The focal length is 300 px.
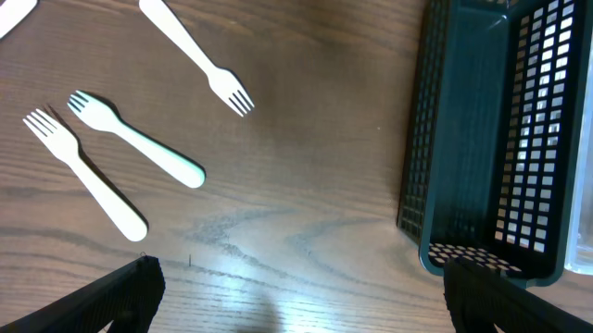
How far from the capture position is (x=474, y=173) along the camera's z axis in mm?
337

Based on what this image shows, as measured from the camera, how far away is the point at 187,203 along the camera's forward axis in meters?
0.314

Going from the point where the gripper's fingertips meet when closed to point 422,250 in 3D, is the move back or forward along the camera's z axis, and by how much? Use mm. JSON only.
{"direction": "forward", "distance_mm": 151}

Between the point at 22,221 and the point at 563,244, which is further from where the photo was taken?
the point at 22,221

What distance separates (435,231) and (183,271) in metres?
0.276

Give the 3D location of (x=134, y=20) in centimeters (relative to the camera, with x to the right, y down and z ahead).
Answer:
(-17.1, -15.2, 31.0)

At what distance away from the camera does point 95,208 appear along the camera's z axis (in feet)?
1.005

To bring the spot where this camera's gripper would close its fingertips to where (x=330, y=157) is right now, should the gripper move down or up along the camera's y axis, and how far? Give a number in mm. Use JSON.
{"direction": "up", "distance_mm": 44}

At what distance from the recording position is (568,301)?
0.347 m

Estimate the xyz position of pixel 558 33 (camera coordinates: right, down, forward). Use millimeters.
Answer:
(243, -125, 279)

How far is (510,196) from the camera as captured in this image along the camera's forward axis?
1.004 ft

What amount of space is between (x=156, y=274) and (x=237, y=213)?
0.729ft

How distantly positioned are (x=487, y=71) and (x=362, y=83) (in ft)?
0.478

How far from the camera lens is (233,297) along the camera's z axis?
1.040ft

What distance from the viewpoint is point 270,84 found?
0.321 m

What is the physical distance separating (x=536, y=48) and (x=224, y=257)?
386 millimetres

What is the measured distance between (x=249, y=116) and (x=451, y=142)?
225 mm

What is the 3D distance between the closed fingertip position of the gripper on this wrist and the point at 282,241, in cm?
23.1

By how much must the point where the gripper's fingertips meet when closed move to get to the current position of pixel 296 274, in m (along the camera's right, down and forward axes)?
(-0.002, 0.082, 0.227)

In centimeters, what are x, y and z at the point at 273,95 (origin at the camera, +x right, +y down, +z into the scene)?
(-2.7, -7.6, 32.2)

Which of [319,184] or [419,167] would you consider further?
[319,184]

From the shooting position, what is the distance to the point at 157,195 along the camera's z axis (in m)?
0.311

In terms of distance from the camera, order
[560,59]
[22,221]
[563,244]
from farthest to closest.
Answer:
[22,221] > [560,59] > [563,244]

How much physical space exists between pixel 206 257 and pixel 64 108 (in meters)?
0.211

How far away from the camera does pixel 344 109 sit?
32.8 cm

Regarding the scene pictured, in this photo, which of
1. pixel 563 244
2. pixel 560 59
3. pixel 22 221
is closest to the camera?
pixel 563 244
